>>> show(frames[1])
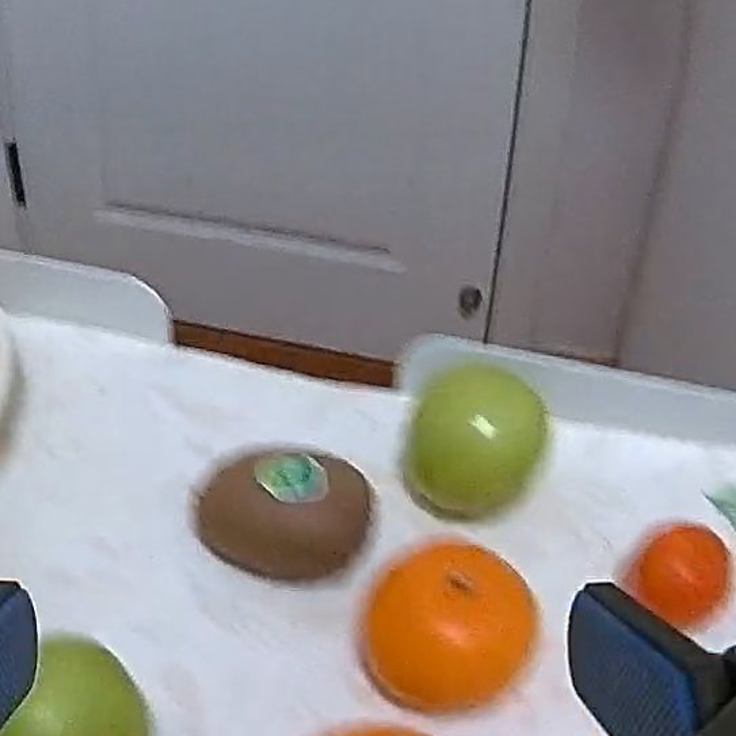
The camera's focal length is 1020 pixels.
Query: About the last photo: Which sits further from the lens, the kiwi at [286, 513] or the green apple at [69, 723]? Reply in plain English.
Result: The kiwi is further away.
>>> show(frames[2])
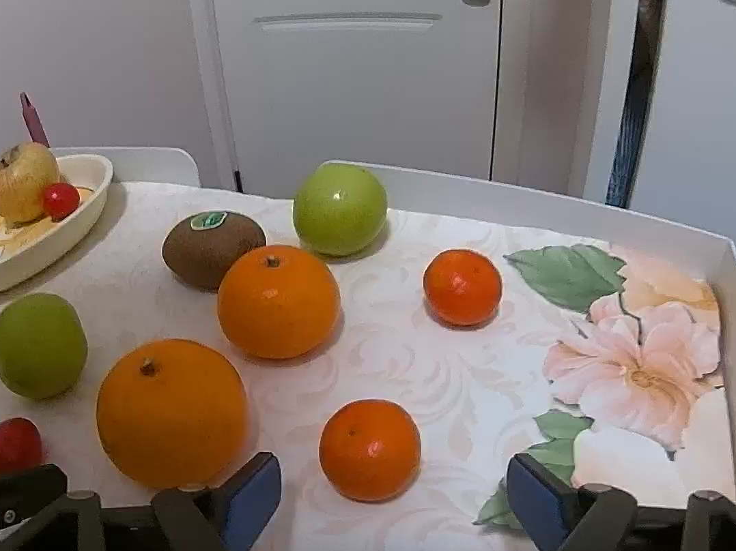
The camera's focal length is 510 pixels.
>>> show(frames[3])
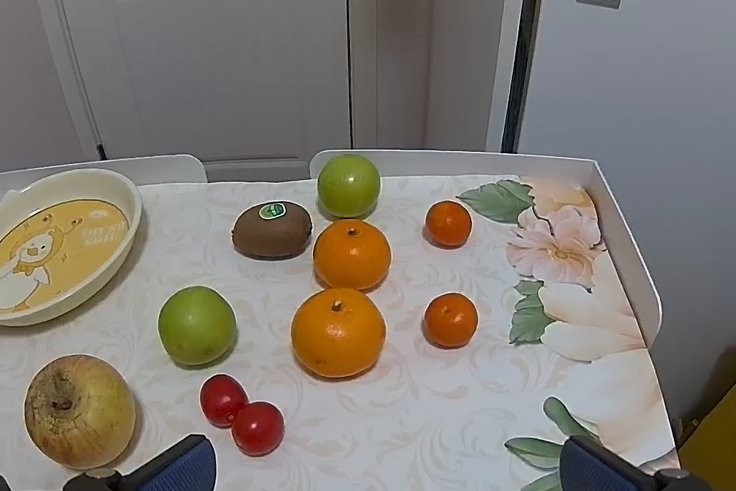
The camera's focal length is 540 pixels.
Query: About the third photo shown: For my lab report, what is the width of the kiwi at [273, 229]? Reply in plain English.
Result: Somewhere near 1.9 inches.
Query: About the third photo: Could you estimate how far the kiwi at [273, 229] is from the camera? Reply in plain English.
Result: Roughly 16.5 inches.
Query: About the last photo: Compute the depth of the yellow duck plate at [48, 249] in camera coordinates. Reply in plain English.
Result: 17.4 inches from the camera.
